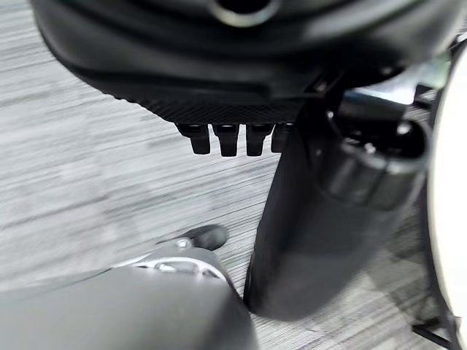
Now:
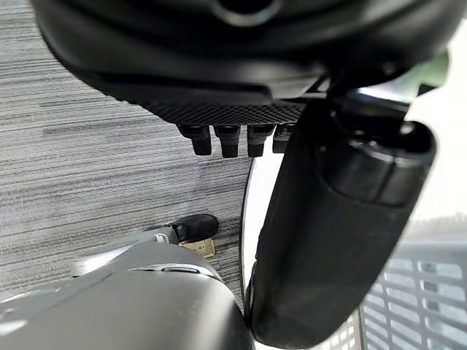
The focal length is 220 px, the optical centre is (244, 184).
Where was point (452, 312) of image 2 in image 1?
out of view
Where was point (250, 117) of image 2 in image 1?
on the gripper
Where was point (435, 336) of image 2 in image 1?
out of view
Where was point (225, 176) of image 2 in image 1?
hidden
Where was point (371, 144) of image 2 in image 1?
on the gripper
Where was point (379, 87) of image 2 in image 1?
moved
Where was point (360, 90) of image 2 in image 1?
moved
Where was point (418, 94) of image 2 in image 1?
on the gripper
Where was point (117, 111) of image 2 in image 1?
hidden
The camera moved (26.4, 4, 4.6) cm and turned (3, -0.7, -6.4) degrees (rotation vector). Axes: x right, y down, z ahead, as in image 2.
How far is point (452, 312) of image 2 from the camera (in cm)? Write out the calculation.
Same point in image 1: out of view, so can't triangulate
Estimated depth ~ 15.9 cm
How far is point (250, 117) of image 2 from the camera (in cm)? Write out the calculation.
Same point in image 1: it moves with the camera, so can't triangulate
Estimated depth ~ 7.8 cm
